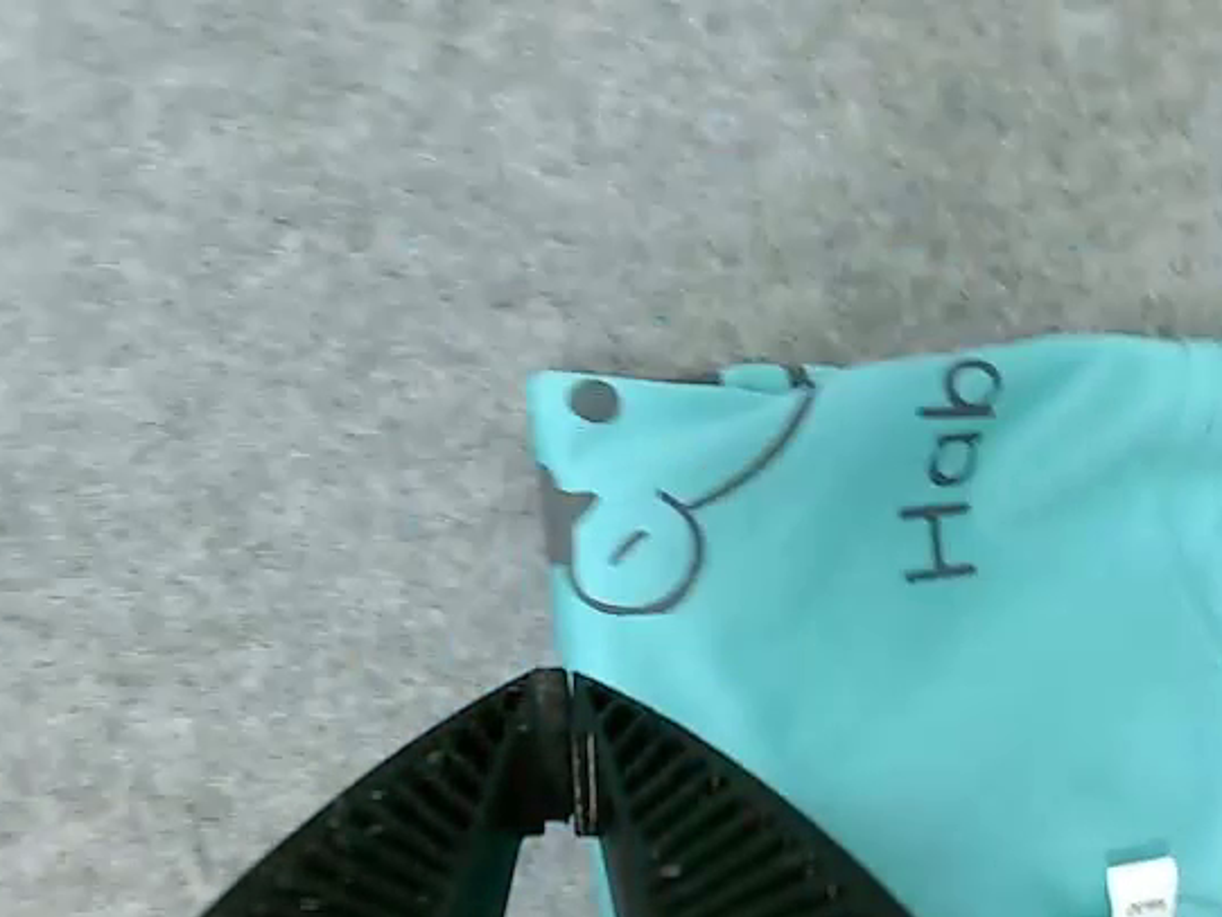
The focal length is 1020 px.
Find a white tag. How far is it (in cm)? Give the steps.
Location: (1144, 897)
Opposite edges: (1110, 904), (1175, 897)
Size in the image = √((1175 − 1110)² + (904 − 897)²) = 65 px
Physical size ≈ 1.4 cm
Depth = focal length × physical size ÷ size in the image = 1020 × 1.4 ÷ 65 = 22.0 cm
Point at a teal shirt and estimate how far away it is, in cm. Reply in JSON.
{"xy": [949, 676], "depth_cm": 20.8}
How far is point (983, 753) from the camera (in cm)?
20.8
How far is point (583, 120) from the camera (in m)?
0.231
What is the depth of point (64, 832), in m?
0.212
